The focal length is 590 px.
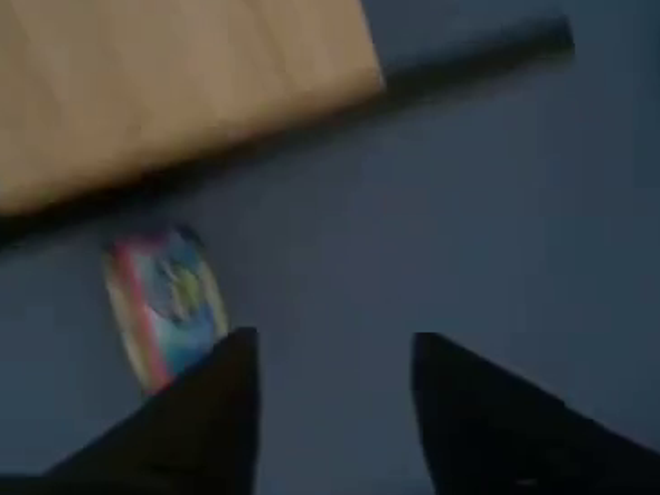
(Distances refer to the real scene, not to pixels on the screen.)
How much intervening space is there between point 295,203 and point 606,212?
0.217 m

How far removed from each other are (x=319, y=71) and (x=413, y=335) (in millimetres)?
179

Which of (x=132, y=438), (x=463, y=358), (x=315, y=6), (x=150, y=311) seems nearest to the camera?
(x=132, y=438)

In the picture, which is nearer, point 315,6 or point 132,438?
point 132,438

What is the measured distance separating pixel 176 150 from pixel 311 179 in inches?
3.66

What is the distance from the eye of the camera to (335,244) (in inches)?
14.05

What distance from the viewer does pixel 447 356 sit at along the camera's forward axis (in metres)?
0.094

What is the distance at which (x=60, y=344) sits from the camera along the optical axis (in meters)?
0.317

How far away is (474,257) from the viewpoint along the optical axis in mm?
386

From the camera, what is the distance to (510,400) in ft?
0.257

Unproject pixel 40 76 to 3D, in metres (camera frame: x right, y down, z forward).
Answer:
(-0.130, -0.077, 0.254)

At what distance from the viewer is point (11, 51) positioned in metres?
0.249

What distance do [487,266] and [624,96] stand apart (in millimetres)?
145

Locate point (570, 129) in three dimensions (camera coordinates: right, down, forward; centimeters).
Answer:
(15.5, -7.7, 39.2)

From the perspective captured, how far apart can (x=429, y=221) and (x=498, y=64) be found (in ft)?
0.643

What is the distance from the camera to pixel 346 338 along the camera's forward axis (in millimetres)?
368

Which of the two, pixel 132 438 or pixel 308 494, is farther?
pixel 308 494

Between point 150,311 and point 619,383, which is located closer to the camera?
point 150,311

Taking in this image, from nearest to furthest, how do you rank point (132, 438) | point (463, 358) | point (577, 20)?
point (132, 438), point (463, 358), point (577, 20)

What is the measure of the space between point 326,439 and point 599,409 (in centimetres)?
20.5

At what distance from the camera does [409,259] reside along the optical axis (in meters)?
0.373

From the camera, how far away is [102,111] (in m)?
0.265

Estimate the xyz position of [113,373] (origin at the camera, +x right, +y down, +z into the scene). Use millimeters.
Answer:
(-125, 73, 328)
